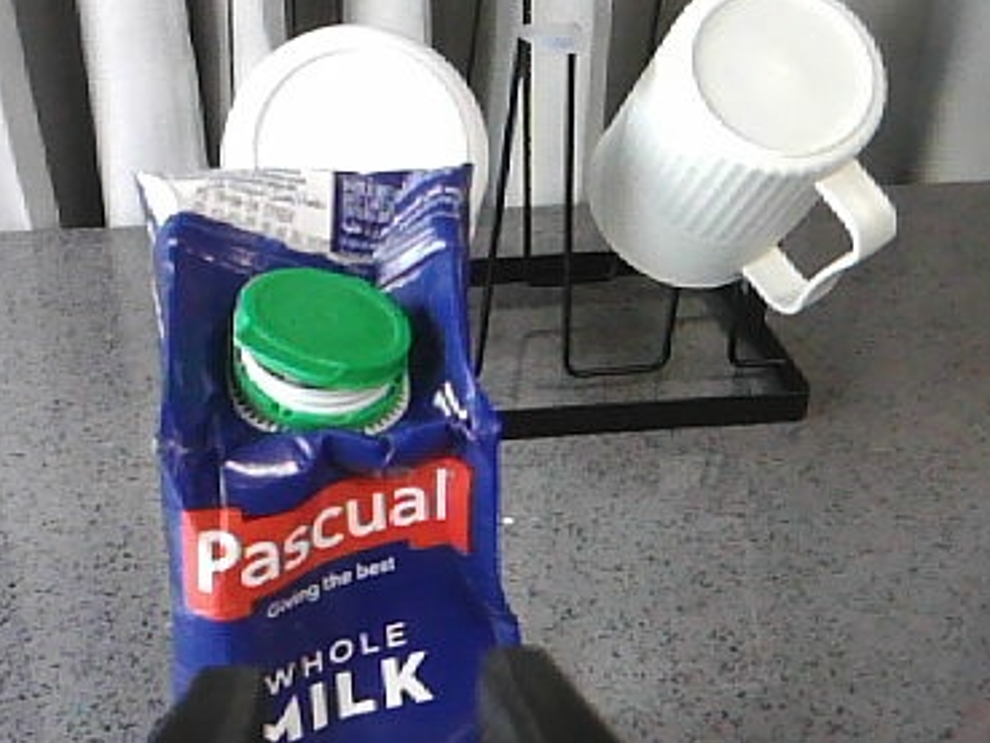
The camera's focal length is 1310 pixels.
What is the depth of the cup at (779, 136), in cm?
45.9
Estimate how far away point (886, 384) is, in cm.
54.9
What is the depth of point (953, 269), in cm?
63.5
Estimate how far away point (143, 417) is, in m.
0.527
